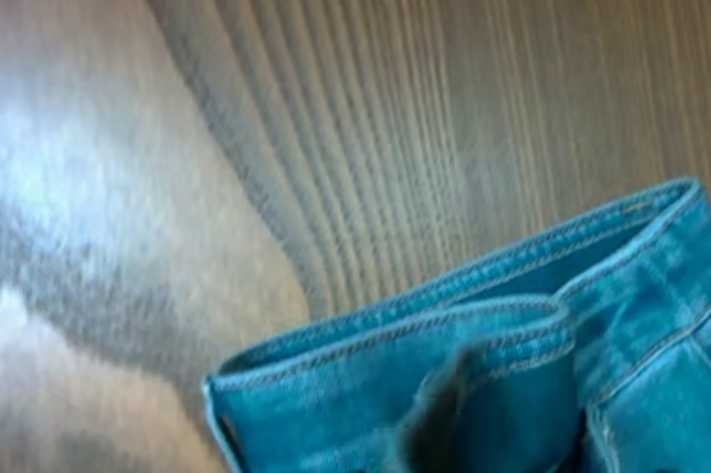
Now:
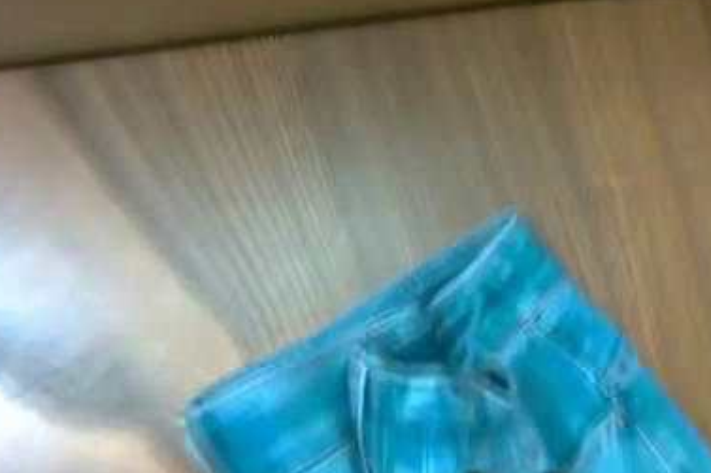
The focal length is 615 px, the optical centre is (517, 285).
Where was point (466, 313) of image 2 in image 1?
[610, 305]
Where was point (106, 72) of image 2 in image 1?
out of view
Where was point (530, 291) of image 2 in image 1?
[700, 290]
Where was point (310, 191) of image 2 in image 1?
[426, 105]
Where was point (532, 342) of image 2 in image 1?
[685, 355]
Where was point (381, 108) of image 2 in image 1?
[536, 8]
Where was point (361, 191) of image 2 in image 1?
[491, 115]
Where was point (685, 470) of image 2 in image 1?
out of view
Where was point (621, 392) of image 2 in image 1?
out of view
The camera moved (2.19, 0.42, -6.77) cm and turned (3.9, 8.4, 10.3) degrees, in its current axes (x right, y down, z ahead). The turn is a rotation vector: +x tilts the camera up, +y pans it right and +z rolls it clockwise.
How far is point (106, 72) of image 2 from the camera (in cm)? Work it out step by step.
In image 1: out of view, so can't triangulate
Depth ≈ 24.0 cm
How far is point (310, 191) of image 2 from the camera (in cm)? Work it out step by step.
In image 1: (426, 105)
Lens distortion: small
Without the rotation = (426, 105) rotated by (-3.9, -8.4, -10.3) degrees = (306, 171)
Parallax in y = 171 - 191 = -20 px
Pixels from centre = 171 - 285 = -114 px
Depth = (focal length × move down - pixels from centre × move ahead) / parallax = (615 × 0.42 - (-114) × (-6.77)) / (-20) = (258.3 - 771.78) / (-20) = -513.48 / (-20) = 25.7 cm
